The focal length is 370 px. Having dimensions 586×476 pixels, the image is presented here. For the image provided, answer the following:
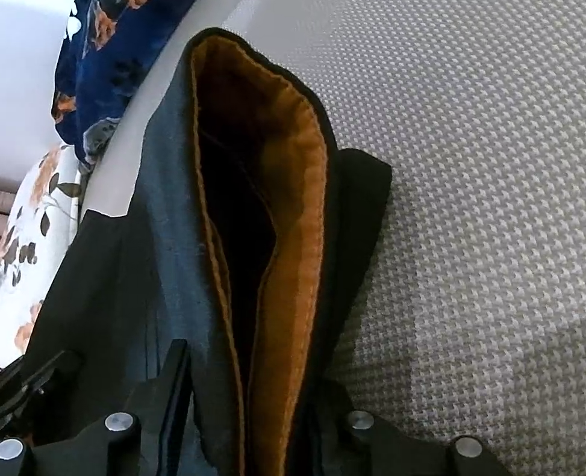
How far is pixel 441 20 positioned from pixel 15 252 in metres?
0.93

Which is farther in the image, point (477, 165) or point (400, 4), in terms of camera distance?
point (400, 4)

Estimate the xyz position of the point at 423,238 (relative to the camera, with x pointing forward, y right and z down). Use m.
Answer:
(0.103, 0.038, 0.000)

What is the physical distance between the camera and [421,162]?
10.8 cm

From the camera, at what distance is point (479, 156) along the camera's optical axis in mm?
92

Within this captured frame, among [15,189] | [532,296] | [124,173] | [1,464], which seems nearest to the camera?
[1,464]

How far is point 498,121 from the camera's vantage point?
89mm

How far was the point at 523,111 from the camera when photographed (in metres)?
0.08

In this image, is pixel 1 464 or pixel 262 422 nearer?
pixel 1 464

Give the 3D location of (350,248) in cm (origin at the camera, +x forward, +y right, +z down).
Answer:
(11.3, 1.8, 0.3)

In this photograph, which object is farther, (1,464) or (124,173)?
(124,173)

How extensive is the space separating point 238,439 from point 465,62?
0.412ft

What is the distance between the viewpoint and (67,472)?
0.06 metres

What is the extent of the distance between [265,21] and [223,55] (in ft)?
0.51

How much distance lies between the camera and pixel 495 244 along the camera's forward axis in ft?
0.28

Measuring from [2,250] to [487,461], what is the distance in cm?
105.0

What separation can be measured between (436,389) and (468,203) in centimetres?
5.0

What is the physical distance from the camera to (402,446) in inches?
2.75

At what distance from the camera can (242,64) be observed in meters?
0.09

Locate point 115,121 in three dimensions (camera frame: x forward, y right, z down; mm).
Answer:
(563, -298, -206)

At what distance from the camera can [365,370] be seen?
0.350 feet

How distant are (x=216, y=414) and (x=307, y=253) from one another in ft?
0.15

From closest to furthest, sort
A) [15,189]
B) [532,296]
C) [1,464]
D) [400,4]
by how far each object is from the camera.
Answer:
1. [1,464]
2. [532,296]
3. [400,4]
4. [15,189]
